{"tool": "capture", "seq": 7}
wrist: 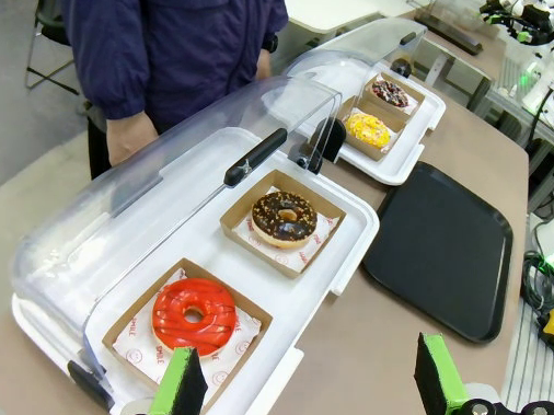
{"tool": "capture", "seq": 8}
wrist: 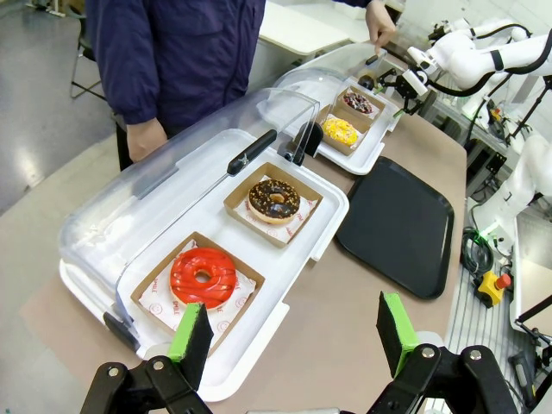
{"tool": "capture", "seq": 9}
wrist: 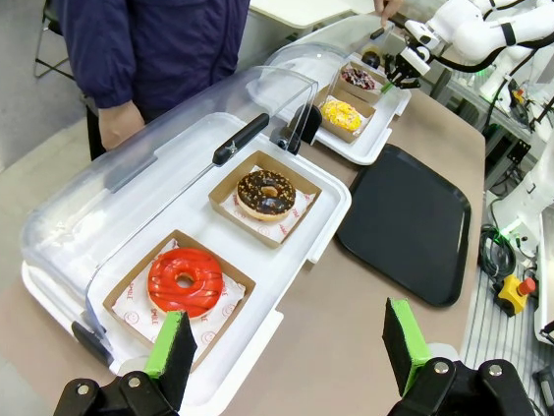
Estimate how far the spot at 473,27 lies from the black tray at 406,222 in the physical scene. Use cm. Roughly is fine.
roughly 50 centimeters
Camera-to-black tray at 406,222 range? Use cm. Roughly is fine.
roughly 65 centimeters
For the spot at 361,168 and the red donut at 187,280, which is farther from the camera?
the spot at 361,168
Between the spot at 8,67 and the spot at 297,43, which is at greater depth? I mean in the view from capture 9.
the spot at 8,67
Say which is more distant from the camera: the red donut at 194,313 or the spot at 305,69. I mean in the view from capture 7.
the spot at 305,69
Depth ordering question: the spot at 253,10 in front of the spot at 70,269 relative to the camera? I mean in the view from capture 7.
no
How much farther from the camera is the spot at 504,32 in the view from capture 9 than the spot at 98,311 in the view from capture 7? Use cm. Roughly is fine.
22 centimeters
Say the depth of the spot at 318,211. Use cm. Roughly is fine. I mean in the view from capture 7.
roughly 59 centimeters
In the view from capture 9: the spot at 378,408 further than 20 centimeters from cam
yes
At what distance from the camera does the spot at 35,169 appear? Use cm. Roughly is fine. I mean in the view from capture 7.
roughly 159 centimeters
